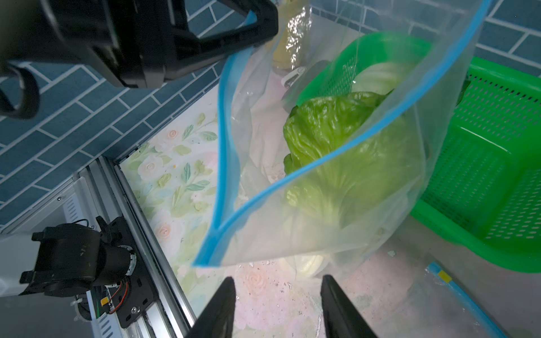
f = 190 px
Operator: Does the part of the green basket at (479,203) lie within pixel columns width / 2 to width?
Robot: yes
Operator: If the blue zip strip at (457,289) were slid left in the camera's view with the gripper held still, would the two get closer?
Robot: yes
Operator: Counting everything to the gripper's left as seen by the camera, is the blue zip strip at (457,289) one of the things counted?
Robot: no
